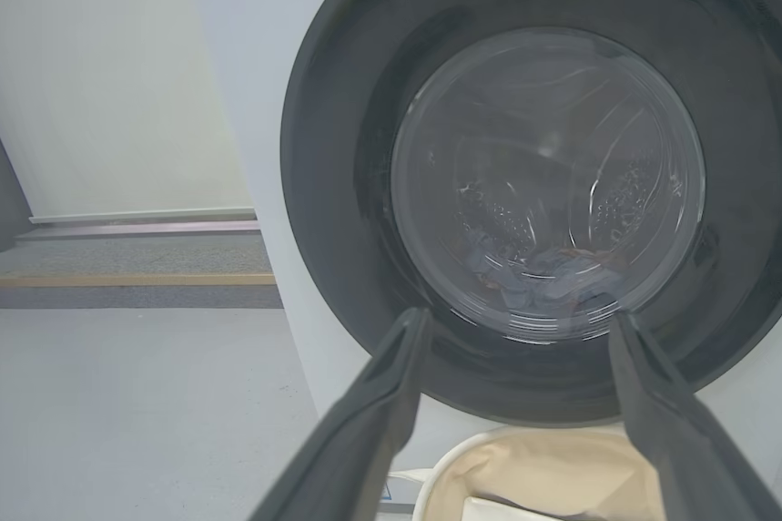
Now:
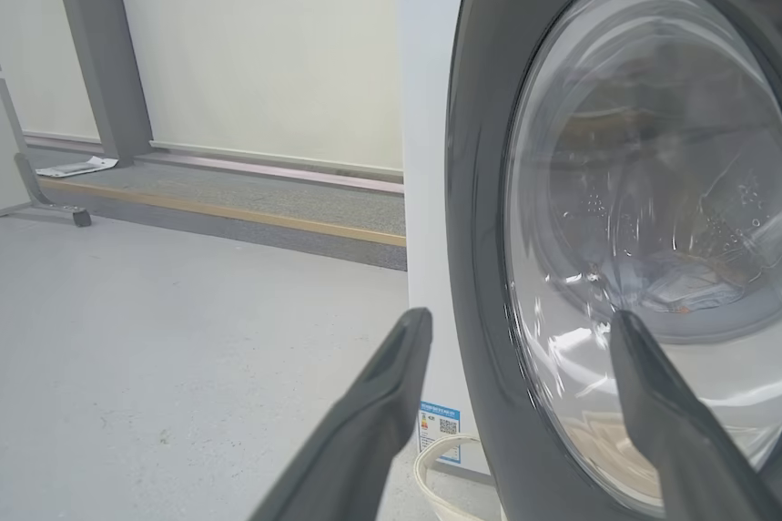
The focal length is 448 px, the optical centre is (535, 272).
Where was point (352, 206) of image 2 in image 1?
[258, 251]
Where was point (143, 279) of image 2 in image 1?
[36, 369]
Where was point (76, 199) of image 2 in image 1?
out of view
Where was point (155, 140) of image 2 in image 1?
[34, 216]
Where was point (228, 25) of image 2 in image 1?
[89, 83]
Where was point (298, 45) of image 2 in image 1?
[169, 93]
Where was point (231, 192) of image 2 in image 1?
[124, 258]
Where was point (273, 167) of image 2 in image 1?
[167, 224]
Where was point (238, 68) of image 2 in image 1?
[109, 126]
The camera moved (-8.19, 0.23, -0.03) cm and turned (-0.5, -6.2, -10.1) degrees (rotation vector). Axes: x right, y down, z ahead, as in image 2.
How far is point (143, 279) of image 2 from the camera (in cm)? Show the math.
Same point in image 1: (36, 369)
Lens distortion: too large to triangulate
Depth ≈ 123.0 cm
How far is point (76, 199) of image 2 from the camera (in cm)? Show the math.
Same point in image 1: out of view, so can't triangulate
Depth ≈ 153.8 cm
